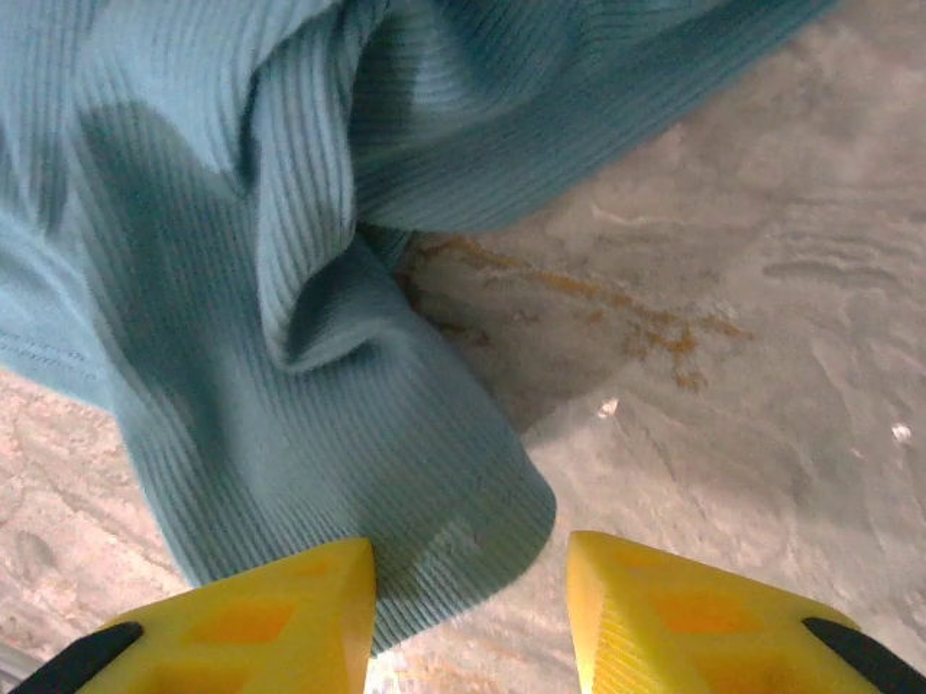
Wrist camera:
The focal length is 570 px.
The left/right gap between the gripper fingers and the teal fabric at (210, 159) measures four centimetres to the left.
The vertical component of the teal fabric's offset from the gripper axis, in the wrist image, is six centimetres up.
The teal fabric sits eight centimetres from the camera.
